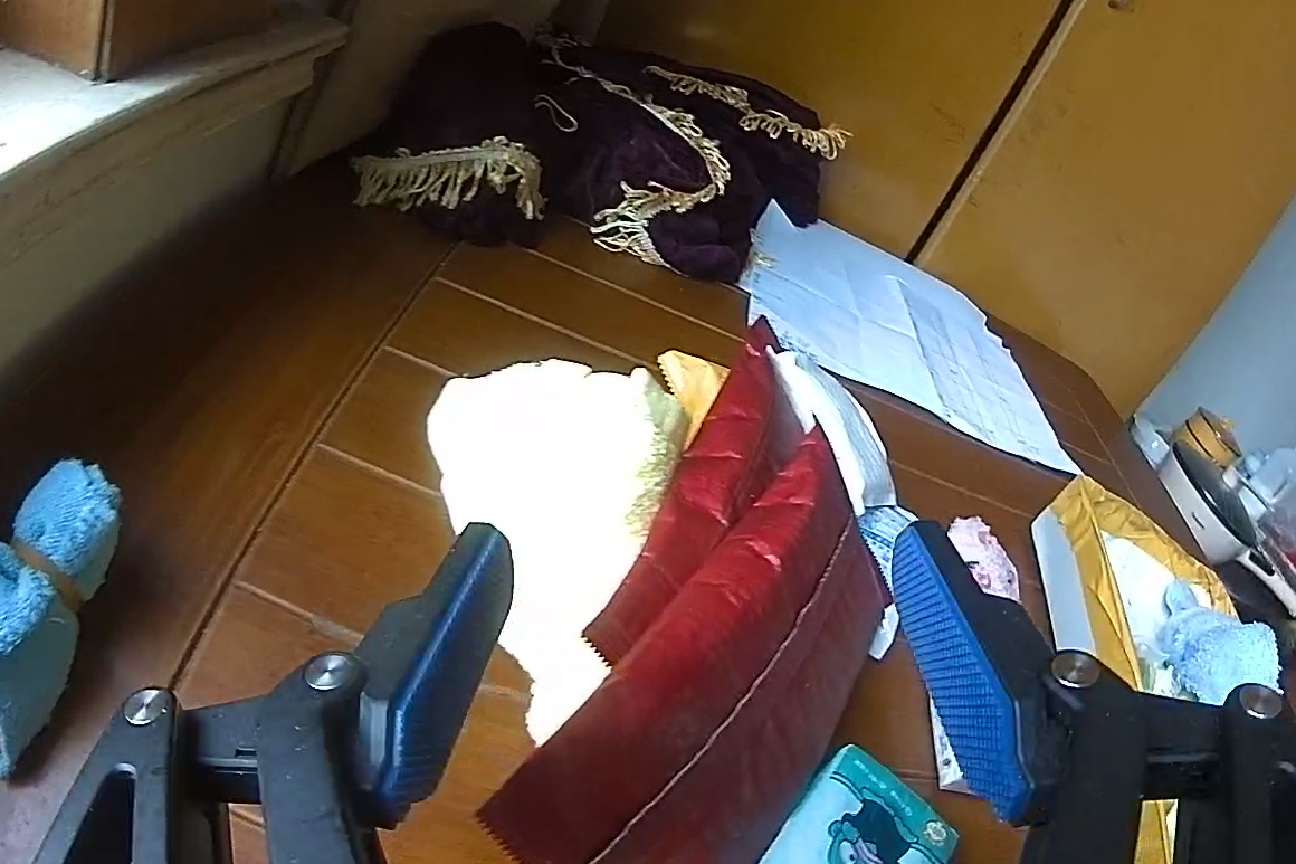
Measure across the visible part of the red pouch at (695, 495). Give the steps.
Actual size ≈ 2.3 cm
Opposite edges: (669, 481), (738, 519)
Size in pixels = sqrt((738 - 669)^2 + (519 - 481)^2) = 79 px
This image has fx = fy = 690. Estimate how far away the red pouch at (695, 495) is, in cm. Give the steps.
Distance = focal length * actual size / size in pixels = 690 * 2.3 / 79 = 20.1 cm
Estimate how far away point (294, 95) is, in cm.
30.2
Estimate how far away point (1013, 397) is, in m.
0.550
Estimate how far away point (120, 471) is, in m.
0.158
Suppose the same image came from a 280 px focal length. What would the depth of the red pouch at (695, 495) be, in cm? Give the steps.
Distance = focal length * actual size / size in pixels = 280 * 2.3 / 79 = 8.2 cm
